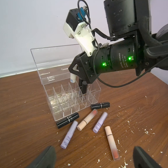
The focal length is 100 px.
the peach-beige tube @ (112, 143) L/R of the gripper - Right
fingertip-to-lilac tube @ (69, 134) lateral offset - Left 0.07m
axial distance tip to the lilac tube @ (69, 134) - 0.15m
